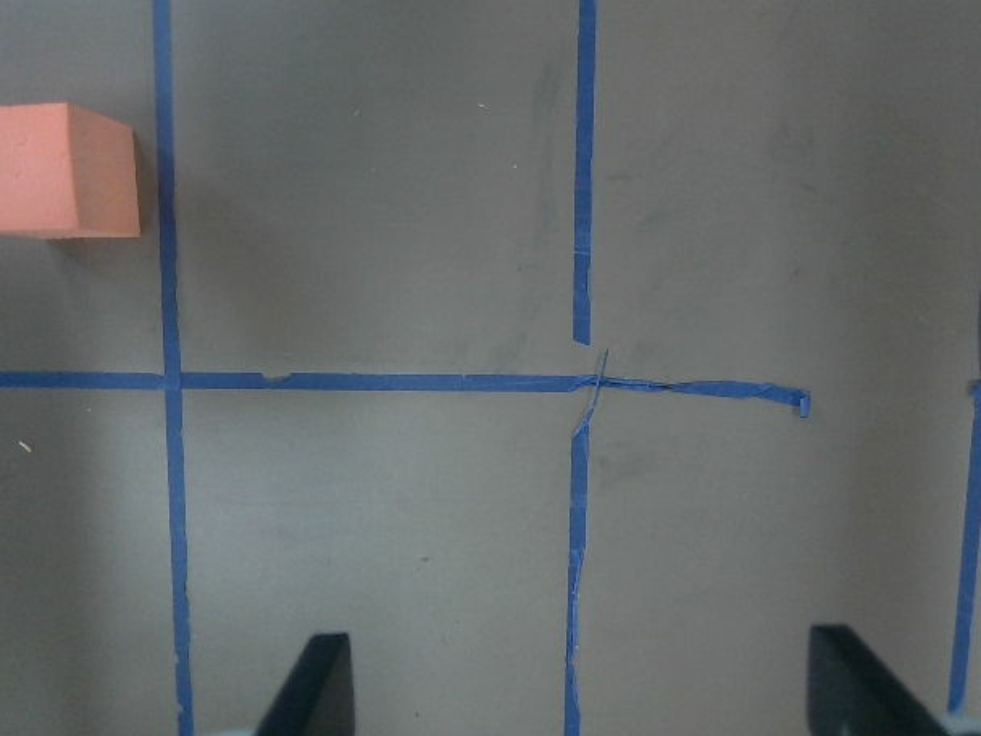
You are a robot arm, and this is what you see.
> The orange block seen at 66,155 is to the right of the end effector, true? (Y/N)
N
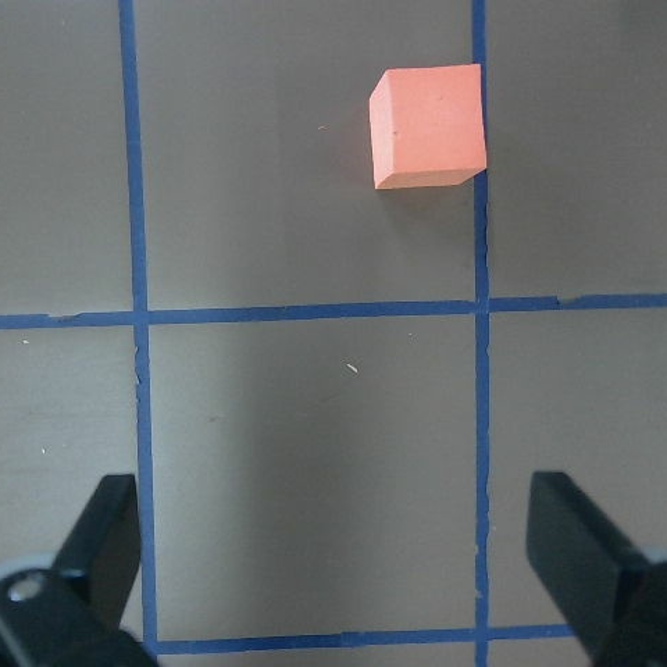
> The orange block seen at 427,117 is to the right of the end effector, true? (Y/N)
Y
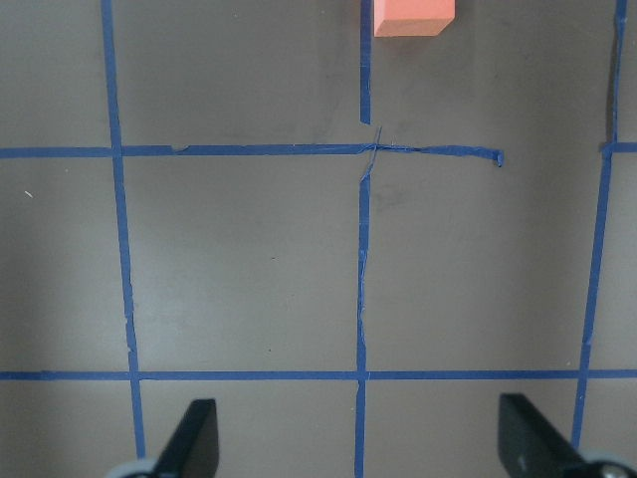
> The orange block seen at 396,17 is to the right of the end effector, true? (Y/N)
Y
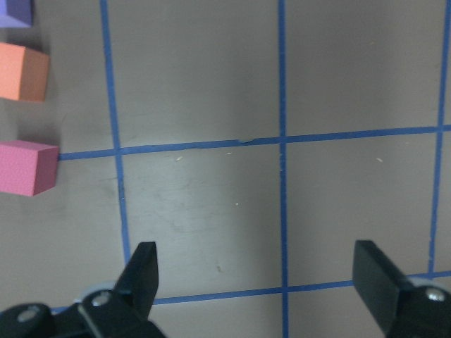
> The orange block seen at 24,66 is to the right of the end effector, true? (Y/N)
N
